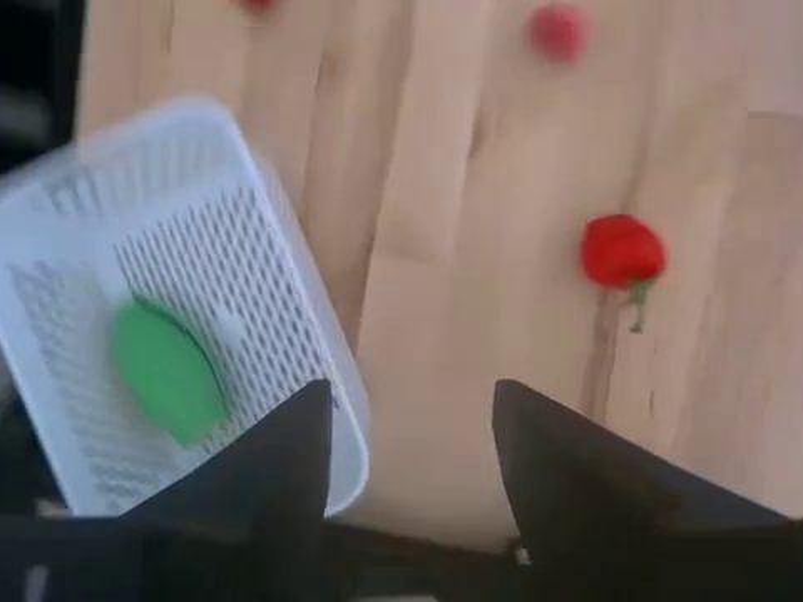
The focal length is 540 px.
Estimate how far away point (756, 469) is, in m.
0.299
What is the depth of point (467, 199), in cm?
30.8
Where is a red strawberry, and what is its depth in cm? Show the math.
Position in the image: (557, 27)
Edge pixels: (531, 31), (586, 31)
Size in the image = 586 - 531 = 55 px
Physical size ≈ 2.8 cm
Distance from the camera = focal length * physical size / size in the image = 540 * 2.8 / 55 = 27.5 cm
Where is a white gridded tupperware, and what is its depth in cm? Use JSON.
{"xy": [148, 214], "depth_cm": 32.6}
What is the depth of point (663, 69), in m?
0.287
